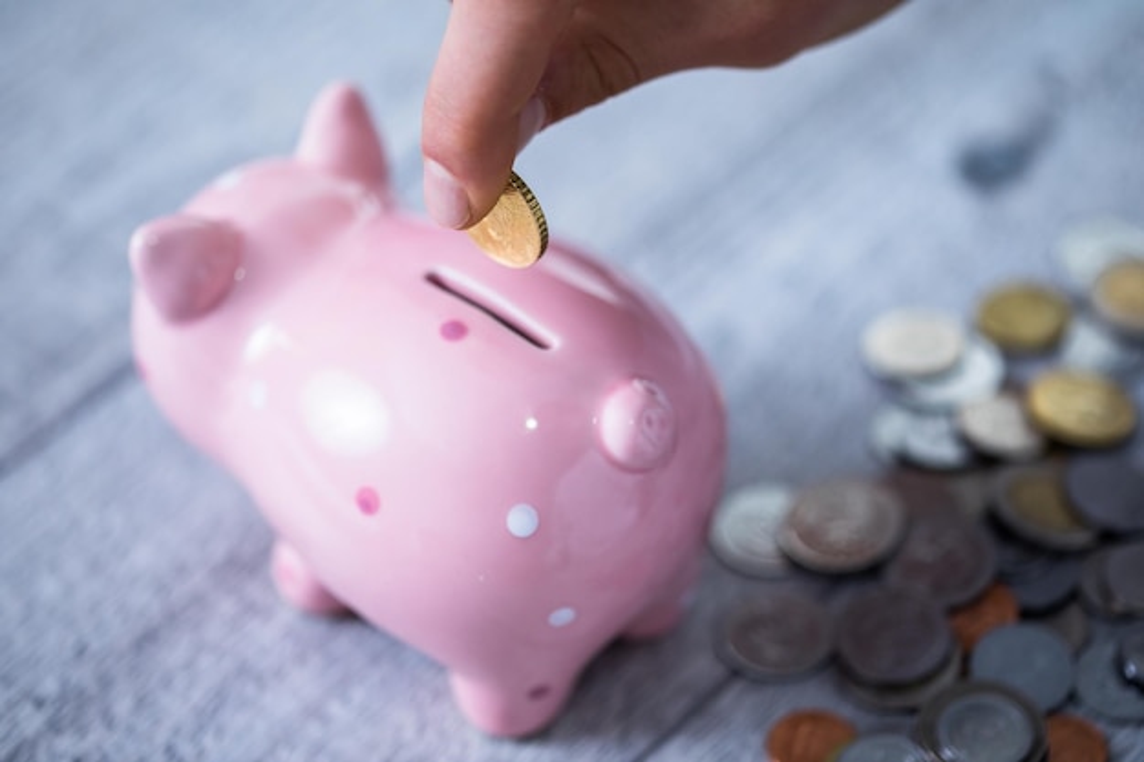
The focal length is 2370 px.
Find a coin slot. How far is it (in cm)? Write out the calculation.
Pixel: (490, 306)
Opposite edges: (432, 271), (552, 342)
Apparent size = sqrt((552 - 432)^2 + (342 - 271)^2) = 139 px
True size: about 2.9 cm
Distance = focal length * true size / apparent size = 2370 * 2.9 / 139 = 49.4 cm
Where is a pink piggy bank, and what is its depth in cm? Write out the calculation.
Pixel: (432, 421)
Opposite edges: (180, 212), (673, 618)
Apparent size = sqrt((673 - 180)^2 + (618 - 212)^2) = 639 px
True size: about 12.9 cm
Distance = focal length * true size / apparent size = 2370 * 12.9 / 639 = 47.8 cm
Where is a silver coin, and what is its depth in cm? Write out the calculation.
Pixel: (905, 691)
Opposite edges: (854, 698), (960, 677)
Apparent size = sqrt((960 - 854)^2 + (698 - 677)^2) = 108 px
True size: about 2.3 cm
Distance = focal length * true size / apparent size = 2370 * 2.3 / 108 = 50.5 cm
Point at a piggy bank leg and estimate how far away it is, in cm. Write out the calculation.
Pixel: (512, 702)
Opposite edges: (457, 704), (567, 698)
Apparent size = sqrt((567 - 457)^2 + (704 - 698)^2) = 110 px
True size: about 2.3 cm
Distance = focal length * true size / apparent size = 2370 * 2.3 / 110 = 49.6 cm
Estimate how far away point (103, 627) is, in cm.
53.1
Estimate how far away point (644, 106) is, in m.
0.660
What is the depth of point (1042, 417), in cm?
55.1
